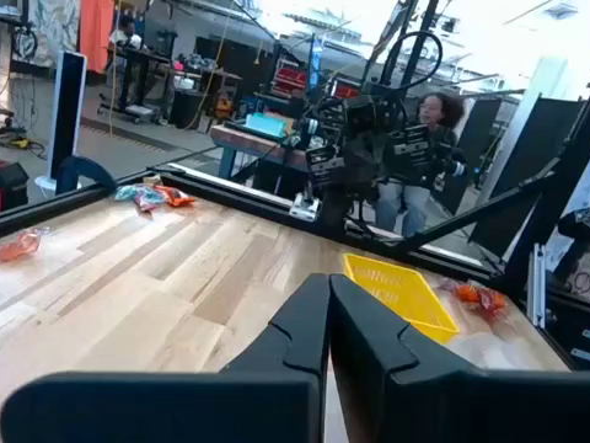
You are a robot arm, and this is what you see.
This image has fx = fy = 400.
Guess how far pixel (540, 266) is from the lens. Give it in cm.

69.2 cm from the camera.

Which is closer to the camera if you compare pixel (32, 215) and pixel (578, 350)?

pixel (32, 215)

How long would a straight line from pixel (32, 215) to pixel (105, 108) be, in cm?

About 539.2 cm, straight-line.

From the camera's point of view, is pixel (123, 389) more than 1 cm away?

yes

